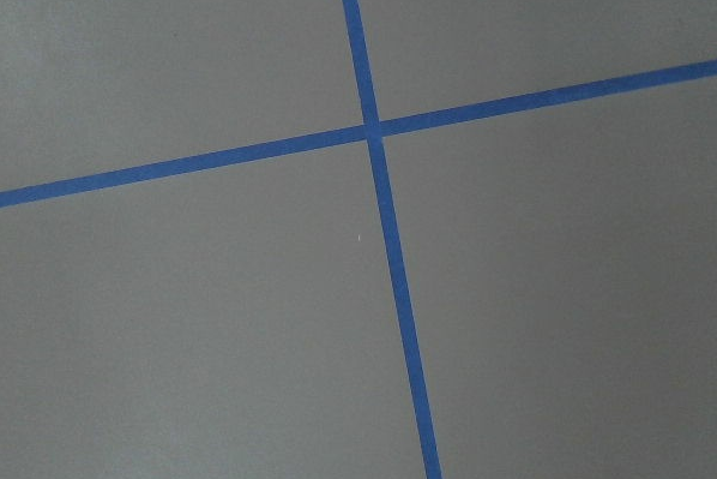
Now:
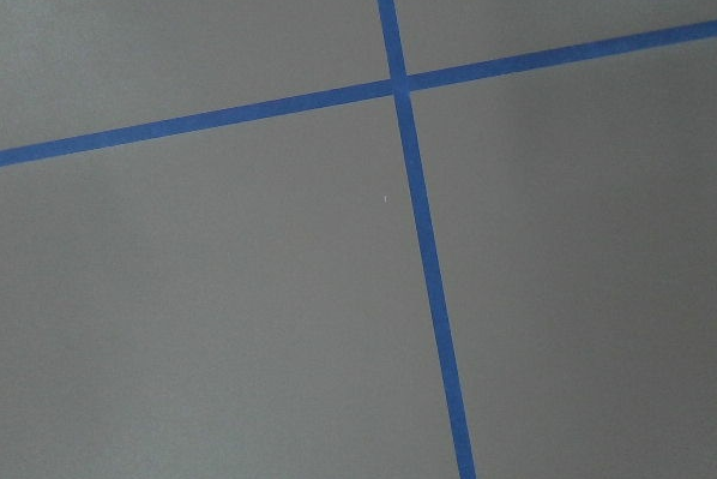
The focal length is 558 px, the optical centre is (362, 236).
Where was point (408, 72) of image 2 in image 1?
[380, 119]
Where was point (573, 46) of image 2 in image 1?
[536, 93]
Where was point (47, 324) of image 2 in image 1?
[44, 356]
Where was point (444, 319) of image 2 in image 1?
[416, 350]
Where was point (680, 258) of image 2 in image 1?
[637, 292]
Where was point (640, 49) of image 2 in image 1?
[600, 96]
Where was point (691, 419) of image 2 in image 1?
[647, 442]
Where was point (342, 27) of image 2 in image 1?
[318, 75]
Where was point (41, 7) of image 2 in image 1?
[33, 57]
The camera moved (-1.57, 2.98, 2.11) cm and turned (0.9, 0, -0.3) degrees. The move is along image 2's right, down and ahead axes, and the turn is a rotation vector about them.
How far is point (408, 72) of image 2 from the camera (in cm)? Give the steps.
Same point in image 1: (380, 119)
Lens distortion: small
Corrected for the turn = (380, 119) rotated by (-0.9, 0, 0.3) degrees = (381, 128)
Shift in y = 128 − 72 = 56 px
Pixels from centre = 128 − 236 = -108 px
Depth = (focal length × move down − pixels from centre × move ahead) ÷ shift = (558 × 2.98 − (-108) × 2.11) ÷ 56 = (1662.84 − (-227.88)) ÷ 56 = 1890.72 ÷ 56 = 33.8 cm
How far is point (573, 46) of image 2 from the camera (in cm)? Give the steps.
Same point in image 1: (536, 93)
Lens distortion: small
Corrected for the turn = (536, 93) rotated by (-0.9, 0, 0.3) degrees = (536, 103)
Shift in y = 103 − 46 = 57 px
Pixels from centre = 103 − 236 = -133 px
Depth = (focal length × move down − pixels from centre × move ahead) ÷ shift = (558 × 2.98 − (-133) × 2.11) ÷ 57 = (1662.84 − (-280.63)) ÷ 57 = 1943.47 ÷ 57 = 34.1 cm
